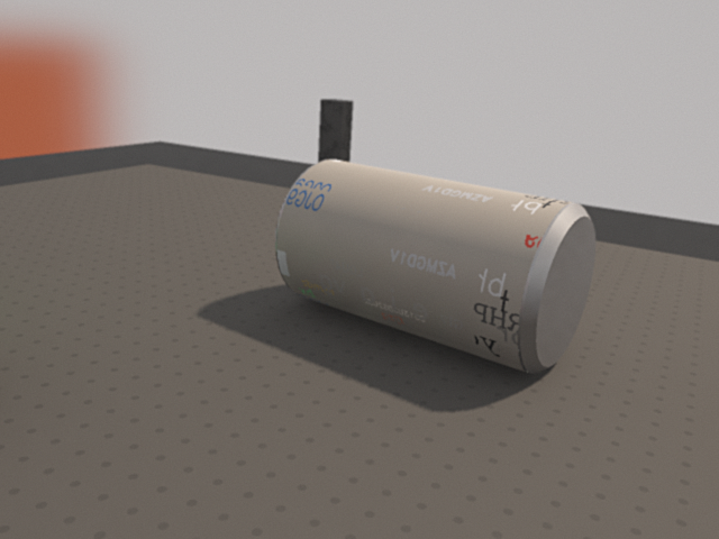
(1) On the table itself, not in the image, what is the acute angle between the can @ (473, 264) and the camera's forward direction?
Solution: 55 degrees
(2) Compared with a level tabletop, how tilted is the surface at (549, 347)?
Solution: 90 degrees
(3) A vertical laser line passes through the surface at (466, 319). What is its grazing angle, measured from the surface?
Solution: 16 degrees
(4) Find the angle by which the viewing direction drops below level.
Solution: 18 degrees
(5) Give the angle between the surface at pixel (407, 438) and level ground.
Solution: 0 degrees
